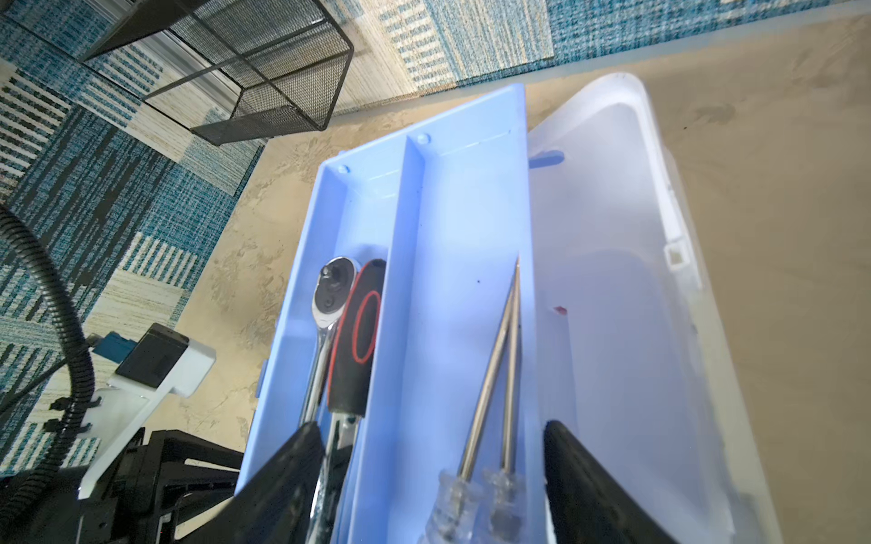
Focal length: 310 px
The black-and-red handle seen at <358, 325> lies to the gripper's left.
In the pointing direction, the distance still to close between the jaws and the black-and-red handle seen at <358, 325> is 51 millimeters.
